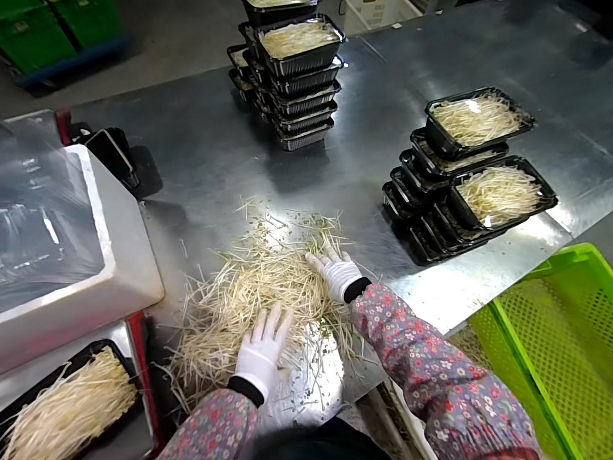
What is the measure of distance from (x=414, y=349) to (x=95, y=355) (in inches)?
18.71

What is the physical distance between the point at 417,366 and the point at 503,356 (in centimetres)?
60.3

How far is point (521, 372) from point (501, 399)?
0.569m

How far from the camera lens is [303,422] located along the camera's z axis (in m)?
0.505

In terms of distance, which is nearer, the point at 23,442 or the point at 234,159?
the point at 23,442

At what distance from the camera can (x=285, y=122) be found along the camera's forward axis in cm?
71.2

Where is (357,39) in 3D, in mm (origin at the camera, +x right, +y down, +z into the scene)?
(215, -801, 1086)

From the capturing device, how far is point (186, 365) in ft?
1.744

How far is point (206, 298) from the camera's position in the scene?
59.2 centimetres

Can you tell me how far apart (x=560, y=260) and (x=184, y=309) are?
1.151m

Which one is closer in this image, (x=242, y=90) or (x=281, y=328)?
(x=281, y=328)

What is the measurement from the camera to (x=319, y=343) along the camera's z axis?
0.569 meters

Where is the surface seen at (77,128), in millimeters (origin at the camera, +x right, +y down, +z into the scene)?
(-671, -297, 756)

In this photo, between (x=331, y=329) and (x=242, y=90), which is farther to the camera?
(x=242, y=90)

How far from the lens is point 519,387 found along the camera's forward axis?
702 millimetres

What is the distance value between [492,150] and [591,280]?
0.671 meters

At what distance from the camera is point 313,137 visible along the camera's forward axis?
0.804 metres

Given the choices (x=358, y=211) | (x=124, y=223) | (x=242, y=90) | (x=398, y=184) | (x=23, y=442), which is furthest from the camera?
(x=242, y=90)

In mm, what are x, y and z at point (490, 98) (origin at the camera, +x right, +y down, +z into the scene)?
(359, -257, 505)

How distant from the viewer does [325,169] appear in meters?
0.786

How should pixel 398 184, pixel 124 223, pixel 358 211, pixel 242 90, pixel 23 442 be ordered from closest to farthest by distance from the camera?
pixel 23 442 → pixel 124 223 → pixel 398 184 → pixel 358 211 → pixel 242 90

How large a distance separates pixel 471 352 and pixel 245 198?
1032mm

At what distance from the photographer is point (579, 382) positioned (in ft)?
2.633
